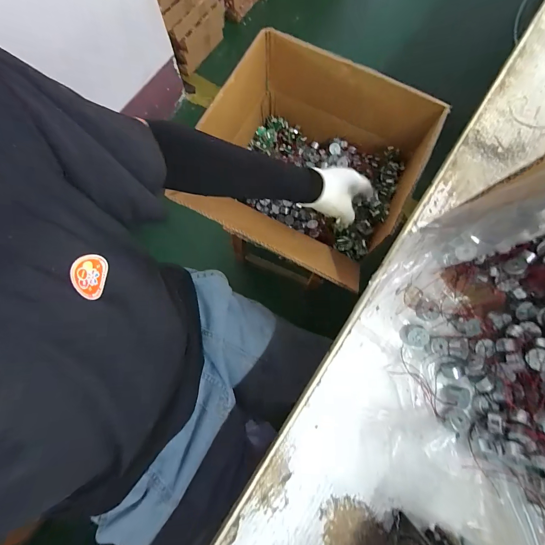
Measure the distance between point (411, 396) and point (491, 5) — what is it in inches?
72.16

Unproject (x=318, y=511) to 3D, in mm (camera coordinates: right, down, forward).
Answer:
(50, 263, 335)

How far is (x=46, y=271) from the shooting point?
23.0 cm

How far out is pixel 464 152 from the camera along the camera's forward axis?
435 millimetres

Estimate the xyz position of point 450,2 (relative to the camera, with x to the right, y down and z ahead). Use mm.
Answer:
(831, -1260, 1422)

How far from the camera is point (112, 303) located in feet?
0.97

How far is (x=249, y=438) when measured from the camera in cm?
48.9

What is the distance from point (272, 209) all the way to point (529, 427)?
55.8 cm

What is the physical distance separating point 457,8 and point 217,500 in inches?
82.16

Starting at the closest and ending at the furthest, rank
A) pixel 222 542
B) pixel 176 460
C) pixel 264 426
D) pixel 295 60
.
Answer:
pixel 222 542 → pixel 176 460 → pixel 264 426 → pixel 295 60

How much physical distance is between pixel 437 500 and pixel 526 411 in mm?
139

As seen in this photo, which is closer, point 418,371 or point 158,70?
point 418,371

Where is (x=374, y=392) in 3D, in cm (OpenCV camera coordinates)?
(12.0, 14.1, 35.8)

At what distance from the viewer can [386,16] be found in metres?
1.66

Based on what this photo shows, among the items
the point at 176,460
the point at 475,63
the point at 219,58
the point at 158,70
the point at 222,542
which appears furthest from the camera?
the point at 475,63

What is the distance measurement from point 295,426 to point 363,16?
2.16m

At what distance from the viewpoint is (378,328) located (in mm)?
387

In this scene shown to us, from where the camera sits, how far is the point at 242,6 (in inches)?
49.05

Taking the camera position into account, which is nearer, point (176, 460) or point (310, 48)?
point (176, 460)

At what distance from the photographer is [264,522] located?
1.082 ft

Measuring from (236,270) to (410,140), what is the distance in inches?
29.83

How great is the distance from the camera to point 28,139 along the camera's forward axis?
0.20 m

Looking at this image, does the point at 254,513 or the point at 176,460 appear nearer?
the point at 254,513
